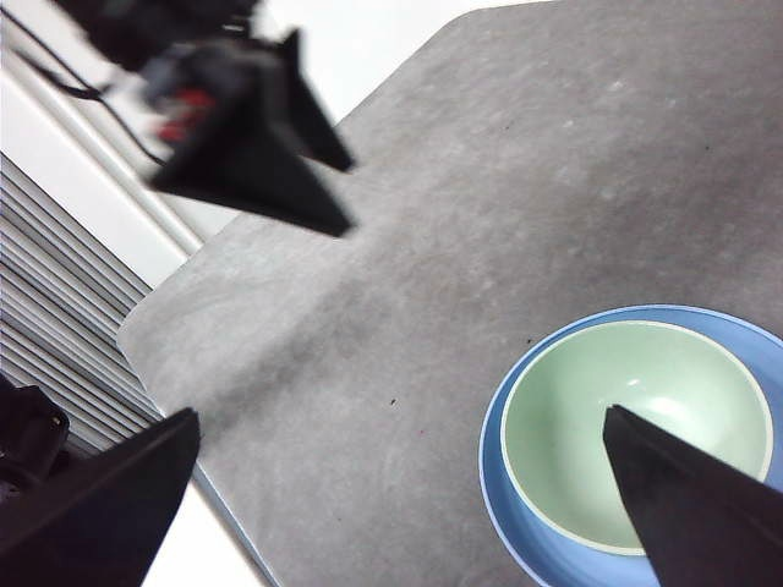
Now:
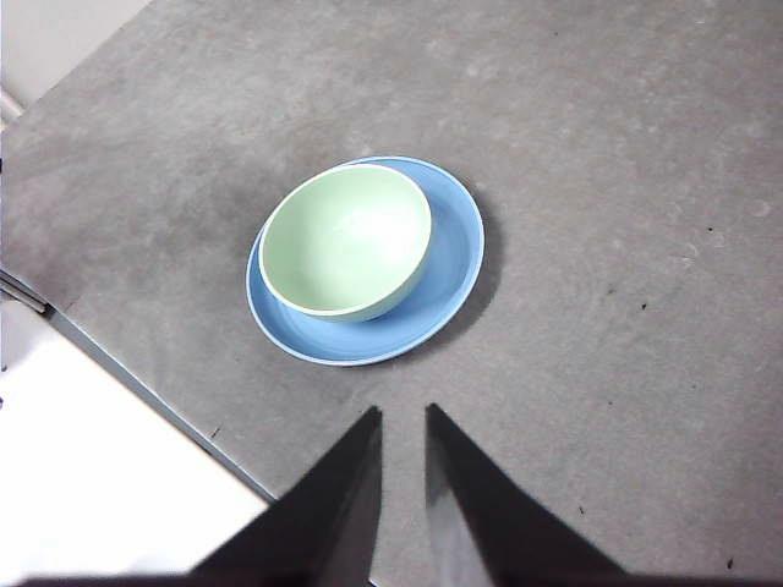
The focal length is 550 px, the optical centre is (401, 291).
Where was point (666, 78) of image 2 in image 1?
out of view
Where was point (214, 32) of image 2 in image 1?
[356, 178]
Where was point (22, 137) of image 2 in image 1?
[190, 279]
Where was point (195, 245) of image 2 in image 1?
[314, 384]
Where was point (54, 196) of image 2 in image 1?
[204, 332]
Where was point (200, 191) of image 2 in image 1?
[326, 328]
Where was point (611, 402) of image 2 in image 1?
out of view
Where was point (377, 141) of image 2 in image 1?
[502, 274]
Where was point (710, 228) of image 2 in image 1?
out of view
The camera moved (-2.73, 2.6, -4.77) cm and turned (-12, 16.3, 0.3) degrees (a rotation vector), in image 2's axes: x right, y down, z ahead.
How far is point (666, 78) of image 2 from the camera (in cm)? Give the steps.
Same point in image 1: out of view, so can't triangulate
Estimated depth: about 48.6 cm
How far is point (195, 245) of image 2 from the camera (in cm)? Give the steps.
Same point in image 1: (314, 384)
Lens distortion: small
Corrected for the turn = (314, 384) rotated by (12, -16.3, -0.3) degrees = (143, 271)
Disparity in x = 143 - 195 = -52 px
Pixels from centre = 143 - 401 = -258 px
Depth = (focal length * move right - pixels from centre * move ahead) / disparity = (550 * (-2.73) - (-258) * (-4.77)) / (-52) = (-1501.5 - 1230.66) / (-52) = -2732.16 / (-52) = 52.5 cm
